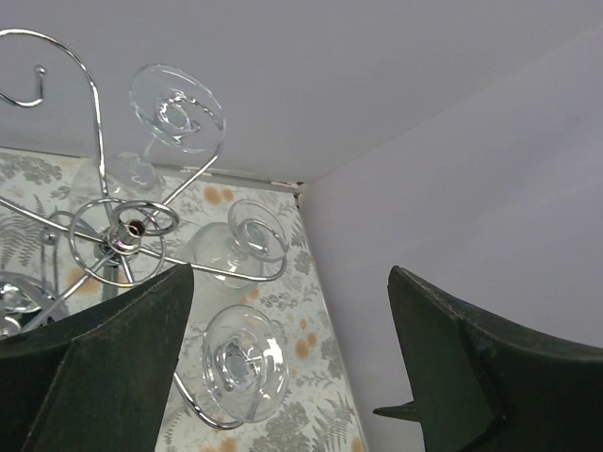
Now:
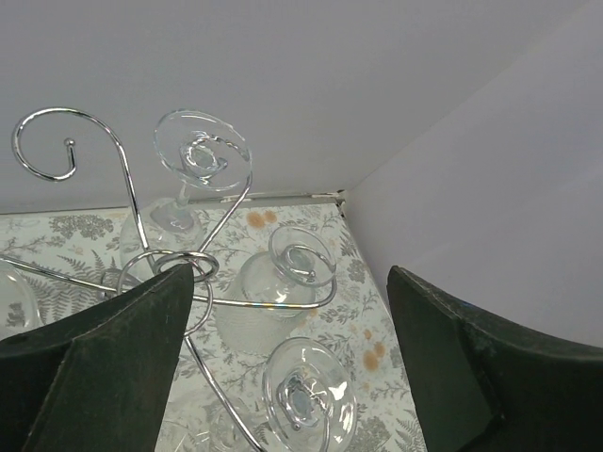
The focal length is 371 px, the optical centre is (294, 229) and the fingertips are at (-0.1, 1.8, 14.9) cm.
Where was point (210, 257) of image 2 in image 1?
[172, 212]
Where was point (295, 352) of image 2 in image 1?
[236, 319]
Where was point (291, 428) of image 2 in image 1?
[225, 389]
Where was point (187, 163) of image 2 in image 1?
[161, 118]
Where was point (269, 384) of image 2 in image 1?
[209, 346]
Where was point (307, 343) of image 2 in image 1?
[249, 311]
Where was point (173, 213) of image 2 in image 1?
[135, 168]
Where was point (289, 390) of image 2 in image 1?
[227, 354]
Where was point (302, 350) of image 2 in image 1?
[244, 316]
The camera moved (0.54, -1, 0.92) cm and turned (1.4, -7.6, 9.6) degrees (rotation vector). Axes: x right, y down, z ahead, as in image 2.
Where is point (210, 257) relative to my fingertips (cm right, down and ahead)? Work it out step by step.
In image 1: (172, 212)
Lens distortion: small
With the camera's turn undone = (172, 212) rotated by (-1.4, 7.6, -9.6) degrees = (224, 237)
Shift in y = 237 - 257 = -20 px
Pixels from centre = 237 - 229 = 8 px
Depth = (focal length × move down - pixels from centre × move ahead) / shift = (371 × (-1) - 8 × 0.92) / (-20) = (-371 - 7.36) / (-20) = -378.36 / (-20) = 18.9 cm
Right of the camera = (x - centre x) × depth / focal length = (210 - 294) × 18.9 / 371 = -4.3 cm
Down from the camera = (y - centre y) × depth / focal length = (257 - 229) × 18.9 / 371 = 1.4 cm
Offset = (right, down, depth) - fingertips = (-4.3, 1.4, 18.9) - (-0.1, 1.8, 14.9) = (-4.2, -0.4, 4.0) cm
Between the fingers? no
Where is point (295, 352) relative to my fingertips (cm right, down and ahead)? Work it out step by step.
In image 1: (236, 319)
Lens distortion: small
With the camera's turn undone = (236, 319) rotated by (-1.4, 7.6, -9.6) degrees = (302, 332)
Shift in y = 332 - 352 = -20 px
Pixels from centre = 332 - 229 = 103 px
Depth = (focal length × move down - pixels from centre × move ahead) / shift = (371 × (-1) - 103 × 0.92) / (-20) = (-371 - 94.76) / (-20) = -465.76 / (-20) = 23.3 cm
Right of the camera = (x - centre x) × depth / focal length = (295 - 294) × 23.3 / 371 = 0.1 cm
Down from the camera = (y - centre y) × depth / focal length = (352 - 229) × 23.3 / 371 = 7.7 cm
Offset = (right, down, depth) - fingertips = (0.1, 7.7, 23.3) - (-0.1, 1.8, 14.9) = (0.2, 5.9, 8.4) cm
Between the fingers? no
